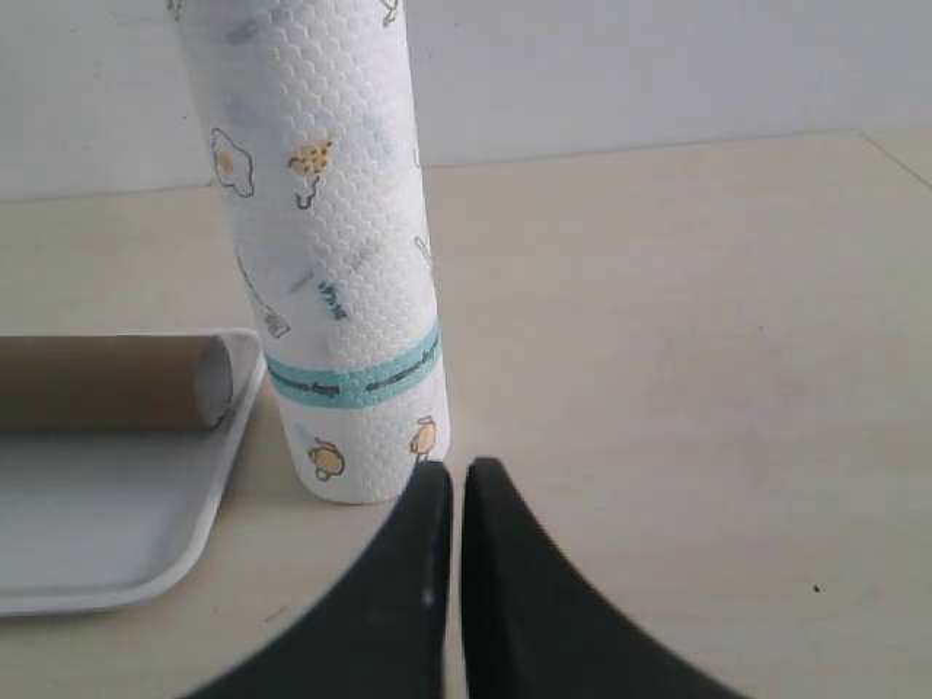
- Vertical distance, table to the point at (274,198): 16.2 centimeters.
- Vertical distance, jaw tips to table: 17.4 centimeters.
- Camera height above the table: 26.9 centimeters.
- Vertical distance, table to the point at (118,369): 4.9 centimeters.
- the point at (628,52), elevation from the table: 8.9 centimeters.
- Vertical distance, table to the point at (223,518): 0.0 centimeters.
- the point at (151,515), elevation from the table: 0.0 centimeters.
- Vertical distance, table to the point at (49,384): 4.6 centimeters.
